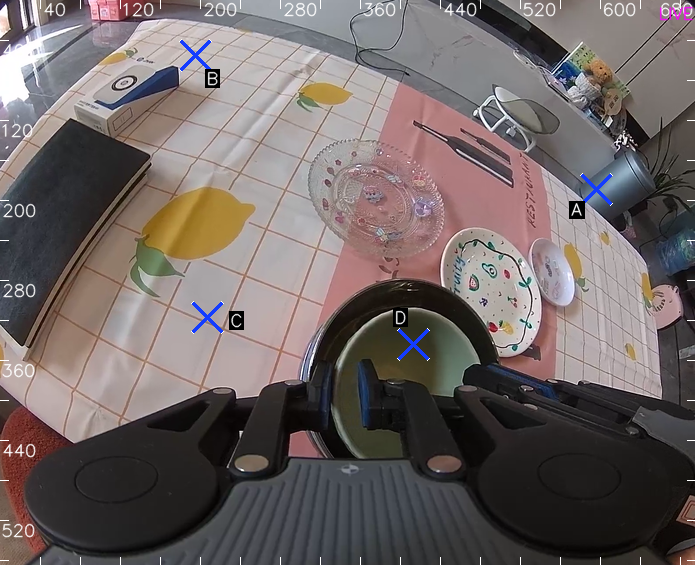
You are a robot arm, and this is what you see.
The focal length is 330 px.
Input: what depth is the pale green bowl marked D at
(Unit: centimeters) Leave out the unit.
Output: 18.3
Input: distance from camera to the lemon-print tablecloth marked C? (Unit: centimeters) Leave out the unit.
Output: 24.1
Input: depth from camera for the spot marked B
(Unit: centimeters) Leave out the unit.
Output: 34.9
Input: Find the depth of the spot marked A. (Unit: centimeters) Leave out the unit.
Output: 125.1
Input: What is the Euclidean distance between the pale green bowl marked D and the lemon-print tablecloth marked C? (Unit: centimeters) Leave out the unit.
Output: 15.9
